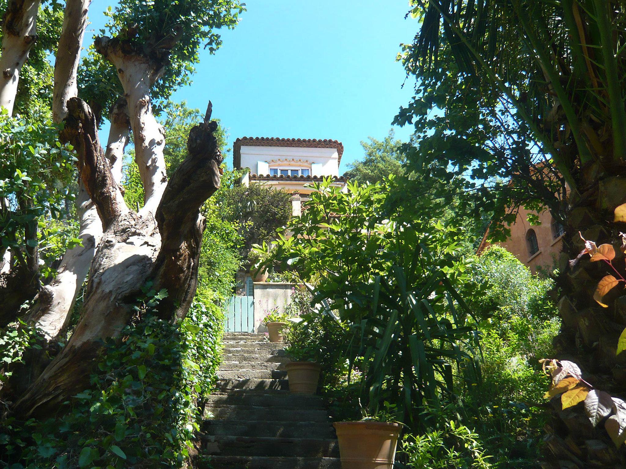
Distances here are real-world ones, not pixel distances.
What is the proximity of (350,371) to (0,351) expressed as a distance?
287cm

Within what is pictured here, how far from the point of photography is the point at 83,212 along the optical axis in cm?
630

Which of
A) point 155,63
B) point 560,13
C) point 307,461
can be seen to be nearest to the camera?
point 560,13

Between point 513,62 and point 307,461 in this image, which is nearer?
point 513,62

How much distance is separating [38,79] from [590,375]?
853cm

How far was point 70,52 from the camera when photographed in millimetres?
5285

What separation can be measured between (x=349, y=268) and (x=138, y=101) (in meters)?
3.35

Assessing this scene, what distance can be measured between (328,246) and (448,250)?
138 cm

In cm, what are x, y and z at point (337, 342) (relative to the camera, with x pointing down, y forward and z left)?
(149, 670, -33)

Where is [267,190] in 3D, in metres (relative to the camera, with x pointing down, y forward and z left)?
(-1.84, 20.56, 1.93)

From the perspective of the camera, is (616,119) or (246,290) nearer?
(616,119)

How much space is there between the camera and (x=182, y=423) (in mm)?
3652

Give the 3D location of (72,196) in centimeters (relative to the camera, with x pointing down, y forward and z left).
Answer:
(-30, 385, 190)

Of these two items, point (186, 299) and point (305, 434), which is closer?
point (186, 299)

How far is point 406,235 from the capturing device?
5.21 meters

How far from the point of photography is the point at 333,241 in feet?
19.1

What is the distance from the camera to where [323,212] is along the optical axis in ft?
20.6

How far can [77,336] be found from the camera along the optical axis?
362cm

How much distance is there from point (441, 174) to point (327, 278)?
6.09 ft

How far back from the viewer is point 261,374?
7113mm

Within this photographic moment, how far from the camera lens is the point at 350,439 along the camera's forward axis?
3.89 m

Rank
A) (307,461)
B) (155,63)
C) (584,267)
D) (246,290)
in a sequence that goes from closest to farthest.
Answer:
1. (584,267)
2. (307,461)
3. (155,63)
4. (246,290)

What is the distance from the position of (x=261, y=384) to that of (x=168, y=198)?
4172mm
